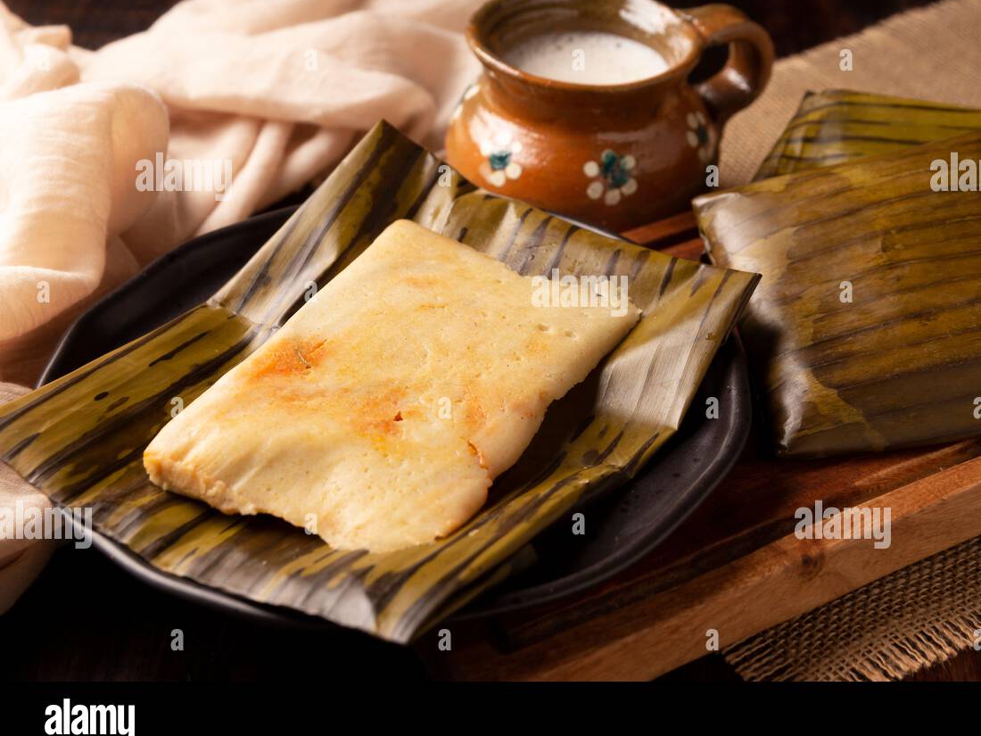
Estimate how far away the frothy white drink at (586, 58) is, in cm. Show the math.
Edge pixels: (503, 57), (669, 66)
Physical size ~ 6.0 cm
Size in the image = sqrt((669 - 503)**2 + (66 - 57)**2) = 166 px
Focal length ~ 1310 px
Depth = focal length * physical size / size in the image = 1310 * 6.0 / 166 = 47.3 cm
